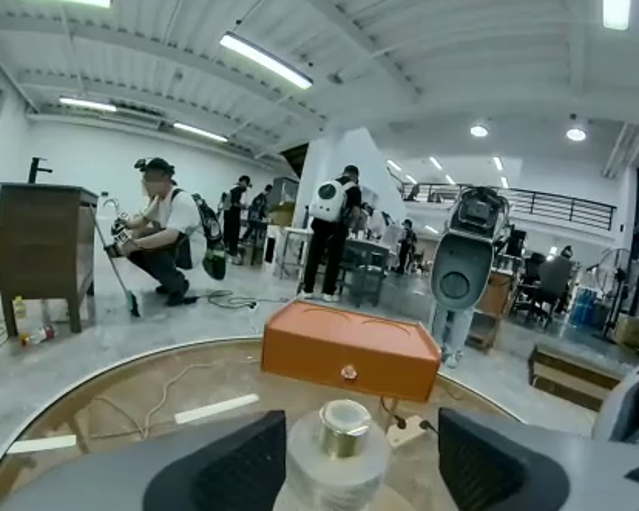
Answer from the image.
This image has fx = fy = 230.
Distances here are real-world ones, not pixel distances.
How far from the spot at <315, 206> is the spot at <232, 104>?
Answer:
3.47 m
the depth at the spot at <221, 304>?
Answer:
1.99 m
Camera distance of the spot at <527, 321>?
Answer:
2.00 m
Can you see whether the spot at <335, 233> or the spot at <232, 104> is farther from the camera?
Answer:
the spot at <232, 104>
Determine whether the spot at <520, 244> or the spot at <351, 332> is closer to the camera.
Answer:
the spot at <351, 332>
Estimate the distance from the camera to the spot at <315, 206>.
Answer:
2.47 m
